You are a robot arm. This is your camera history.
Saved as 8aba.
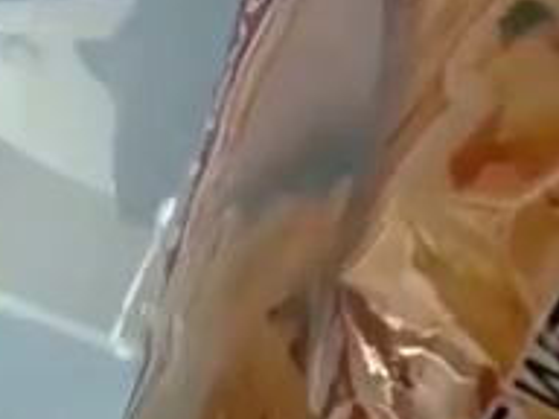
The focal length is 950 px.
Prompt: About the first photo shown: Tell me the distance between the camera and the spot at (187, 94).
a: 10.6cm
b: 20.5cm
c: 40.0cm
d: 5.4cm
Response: b

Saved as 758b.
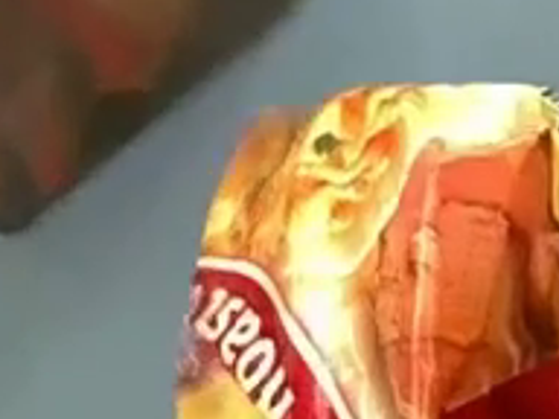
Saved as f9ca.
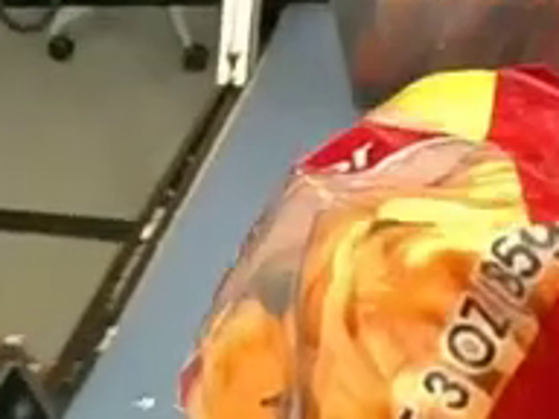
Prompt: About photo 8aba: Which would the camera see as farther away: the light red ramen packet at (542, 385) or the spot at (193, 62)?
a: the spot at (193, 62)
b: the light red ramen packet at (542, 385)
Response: a

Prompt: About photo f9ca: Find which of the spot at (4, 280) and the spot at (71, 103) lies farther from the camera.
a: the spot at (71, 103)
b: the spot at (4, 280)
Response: a

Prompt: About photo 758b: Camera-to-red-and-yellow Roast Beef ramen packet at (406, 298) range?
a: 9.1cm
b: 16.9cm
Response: a

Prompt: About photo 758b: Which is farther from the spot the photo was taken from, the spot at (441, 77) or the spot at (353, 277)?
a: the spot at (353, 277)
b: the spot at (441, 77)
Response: b

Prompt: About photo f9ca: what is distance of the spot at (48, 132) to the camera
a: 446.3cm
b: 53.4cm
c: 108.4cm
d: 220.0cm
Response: d

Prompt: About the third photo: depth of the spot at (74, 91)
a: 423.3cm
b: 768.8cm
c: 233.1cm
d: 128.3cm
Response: c

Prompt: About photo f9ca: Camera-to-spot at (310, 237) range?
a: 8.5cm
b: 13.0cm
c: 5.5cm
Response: a

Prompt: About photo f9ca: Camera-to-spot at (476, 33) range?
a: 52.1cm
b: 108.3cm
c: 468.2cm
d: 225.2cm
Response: a

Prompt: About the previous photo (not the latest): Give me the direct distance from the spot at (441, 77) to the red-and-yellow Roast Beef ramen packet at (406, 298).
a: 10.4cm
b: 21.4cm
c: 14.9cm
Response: c

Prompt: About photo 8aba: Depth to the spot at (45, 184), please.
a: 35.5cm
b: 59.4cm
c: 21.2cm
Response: c

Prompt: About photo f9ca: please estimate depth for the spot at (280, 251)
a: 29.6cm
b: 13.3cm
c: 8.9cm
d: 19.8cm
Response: c

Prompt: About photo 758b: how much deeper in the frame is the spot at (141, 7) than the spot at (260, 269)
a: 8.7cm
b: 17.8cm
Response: b

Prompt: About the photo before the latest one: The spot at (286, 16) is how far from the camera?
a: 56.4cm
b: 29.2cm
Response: b

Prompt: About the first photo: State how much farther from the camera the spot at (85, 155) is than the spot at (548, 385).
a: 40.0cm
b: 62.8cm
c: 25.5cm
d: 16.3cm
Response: d

